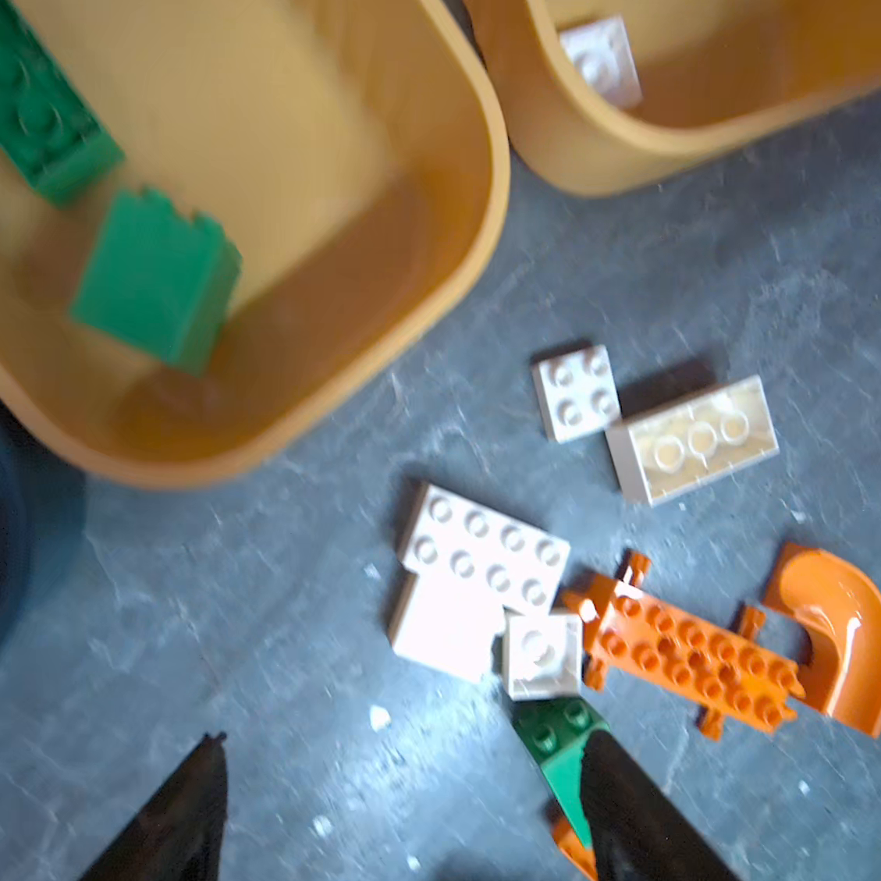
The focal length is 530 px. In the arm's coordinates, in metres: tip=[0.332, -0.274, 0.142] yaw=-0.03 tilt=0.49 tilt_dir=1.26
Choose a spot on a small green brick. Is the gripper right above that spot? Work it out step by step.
Small green brick: at (163, 266)
Spot straight below the gripper: (360, 588)
Gap right in the picture: about -0.060 m
Gap up in the picture: about 0.104 m
Picture right, in the arm's axes = (cos(yaw), sin(yaw)) = (cos(-0.03), sin(-0.03)) = (1.000, -0.030)
Picture up, in the arm's axes = (-sin(yaw), cos(yaw)) = (0.030, 1.000)
Move = gap right * picture right + gap up * picture up = -0.060 * (1.000, -0.030) + 0.104 * (0.030, 1.000) = (-0.057, 0.106) m
Goal = tip + move = (0.332, -0.274) + (-0.057, 0.106) = (0.275, -0.168) m
Length of the move = sqrt((-0.057)^2 + 0.106^2) = 0.120 m
Lined up (within 0.02 m)? 0.120 >= 0.02, so no
